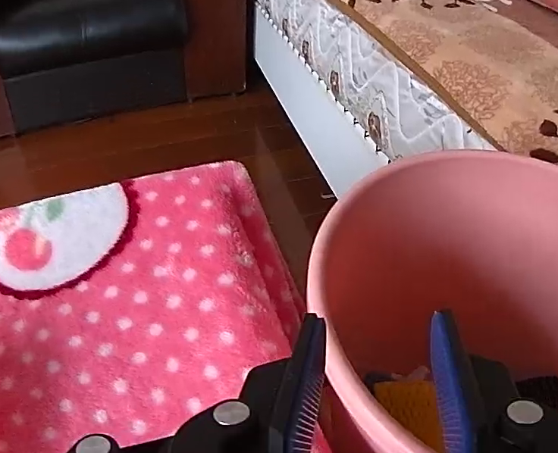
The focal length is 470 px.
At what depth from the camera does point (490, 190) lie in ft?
0.903

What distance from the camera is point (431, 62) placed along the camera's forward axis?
474mm

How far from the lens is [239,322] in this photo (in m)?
0.214

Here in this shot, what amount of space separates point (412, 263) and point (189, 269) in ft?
0.442

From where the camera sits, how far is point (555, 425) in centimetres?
6.7

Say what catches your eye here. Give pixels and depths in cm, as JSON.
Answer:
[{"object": "pink dotted blanket", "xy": [148, 313], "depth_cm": 22.4}]

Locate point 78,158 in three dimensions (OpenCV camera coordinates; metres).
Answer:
(-0.548, -0.172, 1.171)

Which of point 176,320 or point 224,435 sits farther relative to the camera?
point 176,320

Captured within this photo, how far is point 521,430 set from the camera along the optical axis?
0.068 meters

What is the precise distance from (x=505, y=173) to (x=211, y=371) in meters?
0.211

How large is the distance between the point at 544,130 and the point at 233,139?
0.934 meters

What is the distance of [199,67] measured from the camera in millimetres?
1260

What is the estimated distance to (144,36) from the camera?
1.134 metres

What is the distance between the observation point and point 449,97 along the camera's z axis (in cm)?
44.9

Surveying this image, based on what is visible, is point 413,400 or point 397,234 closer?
point 397,234

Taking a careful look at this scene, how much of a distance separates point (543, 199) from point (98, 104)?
48.73 inches

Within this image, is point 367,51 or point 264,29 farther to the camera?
point 264,29

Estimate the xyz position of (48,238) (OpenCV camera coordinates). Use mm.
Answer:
(-137, 9, 253)
